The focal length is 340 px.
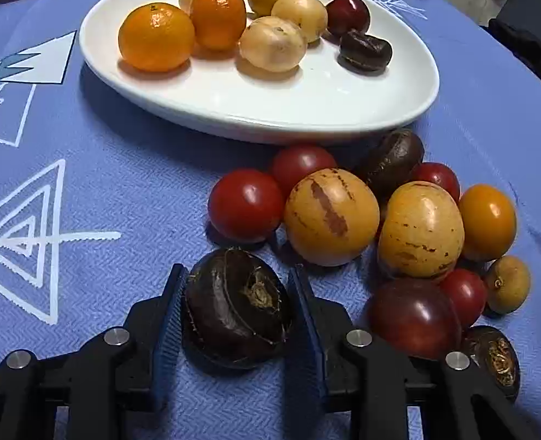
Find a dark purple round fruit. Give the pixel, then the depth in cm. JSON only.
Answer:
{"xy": [235, 306], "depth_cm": 9.9}

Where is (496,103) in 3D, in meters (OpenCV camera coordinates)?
(0.234, -0.110, 0.271)

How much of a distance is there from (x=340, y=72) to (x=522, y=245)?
17.5 cm

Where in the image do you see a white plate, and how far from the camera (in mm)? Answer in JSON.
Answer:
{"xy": [265, 129], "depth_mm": 136}

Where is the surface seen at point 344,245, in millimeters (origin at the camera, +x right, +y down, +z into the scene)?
(27, 9, 120)

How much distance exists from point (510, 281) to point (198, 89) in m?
0.20

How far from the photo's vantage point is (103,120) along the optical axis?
0.560 feet

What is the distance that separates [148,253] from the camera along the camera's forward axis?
0.13 meters

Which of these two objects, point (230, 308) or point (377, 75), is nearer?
point (230, 308)

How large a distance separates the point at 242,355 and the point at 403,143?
0.365ft

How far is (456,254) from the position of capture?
0.392ft

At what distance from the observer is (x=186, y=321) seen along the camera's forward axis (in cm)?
10.2

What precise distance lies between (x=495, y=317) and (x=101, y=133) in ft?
0.77

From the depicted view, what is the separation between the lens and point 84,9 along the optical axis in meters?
0.26

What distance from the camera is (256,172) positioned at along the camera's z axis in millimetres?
134

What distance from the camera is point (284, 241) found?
0.15 meters

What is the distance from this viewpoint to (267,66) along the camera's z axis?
0.19m
